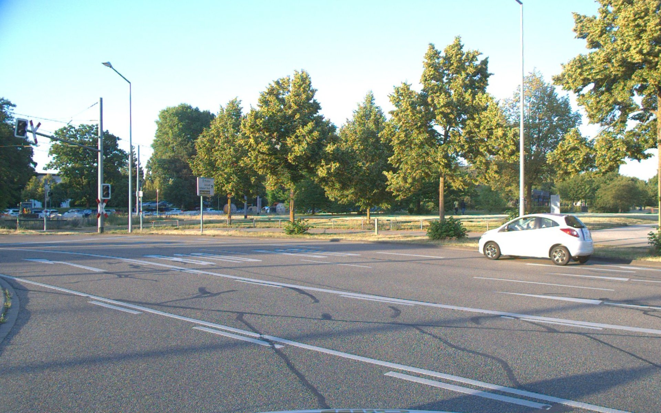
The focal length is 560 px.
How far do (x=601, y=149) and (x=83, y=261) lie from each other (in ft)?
59.7

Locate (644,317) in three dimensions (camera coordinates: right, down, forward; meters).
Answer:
(4.59, 1.62, 8.26)

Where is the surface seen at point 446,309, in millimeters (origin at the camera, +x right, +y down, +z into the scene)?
(1748, 1595, 8758)

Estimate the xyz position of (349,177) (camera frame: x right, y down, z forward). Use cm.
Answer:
(84, -148, 3387)

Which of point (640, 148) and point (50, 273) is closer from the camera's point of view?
point (50, 273)

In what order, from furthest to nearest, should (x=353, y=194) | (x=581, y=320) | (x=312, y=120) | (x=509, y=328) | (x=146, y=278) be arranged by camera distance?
(x=353, y=194) > (x=312, y=120) > (x=146, y=278) > (x=581, y=320) > (x=509, y=328)

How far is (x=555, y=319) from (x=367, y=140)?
1227 inches

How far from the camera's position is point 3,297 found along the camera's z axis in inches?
357

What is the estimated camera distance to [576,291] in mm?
10848

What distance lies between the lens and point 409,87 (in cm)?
2516

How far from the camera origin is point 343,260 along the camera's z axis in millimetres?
17410

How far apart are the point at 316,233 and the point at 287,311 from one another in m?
25.9

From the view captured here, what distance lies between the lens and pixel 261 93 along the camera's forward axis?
33.7 m

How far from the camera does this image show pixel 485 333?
707 cm

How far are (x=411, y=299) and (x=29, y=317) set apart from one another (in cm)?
590

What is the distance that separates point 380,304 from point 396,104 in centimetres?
1792

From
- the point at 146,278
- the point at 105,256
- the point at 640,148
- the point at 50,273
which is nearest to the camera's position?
the point at 146,278

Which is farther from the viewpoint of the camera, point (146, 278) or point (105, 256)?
point (105, 256)

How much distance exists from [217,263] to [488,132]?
14.2m

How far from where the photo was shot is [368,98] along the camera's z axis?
133 ft

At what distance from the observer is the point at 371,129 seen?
39023mm

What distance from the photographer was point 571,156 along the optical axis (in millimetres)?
21334

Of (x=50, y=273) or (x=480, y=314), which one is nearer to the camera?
(x=480, y=314)
